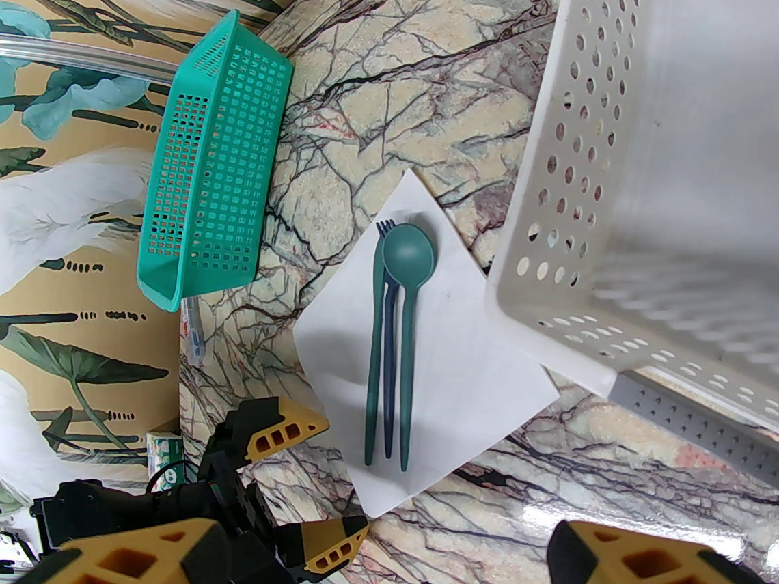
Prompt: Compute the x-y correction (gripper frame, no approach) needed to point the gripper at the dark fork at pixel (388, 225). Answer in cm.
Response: left 0.5 centimeters, down 2.7 centimeters

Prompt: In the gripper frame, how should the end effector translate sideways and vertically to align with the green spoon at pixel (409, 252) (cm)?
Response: right 0.9 centimeters, down 3.5 centimeters

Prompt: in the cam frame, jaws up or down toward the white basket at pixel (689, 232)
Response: up

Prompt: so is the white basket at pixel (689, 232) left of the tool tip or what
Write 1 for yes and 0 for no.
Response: 0

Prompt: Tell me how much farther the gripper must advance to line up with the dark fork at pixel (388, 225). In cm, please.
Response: 26.2 centimeters

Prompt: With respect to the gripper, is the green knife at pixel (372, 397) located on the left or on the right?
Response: left

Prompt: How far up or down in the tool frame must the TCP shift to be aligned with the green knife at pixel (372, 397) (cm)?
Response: down 14.9 centimeters

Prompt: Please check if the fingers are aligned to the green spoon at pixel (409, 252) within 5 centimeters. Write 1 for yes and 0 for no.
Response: 1

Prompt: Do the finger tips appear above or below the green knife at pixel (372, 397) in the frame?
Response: below

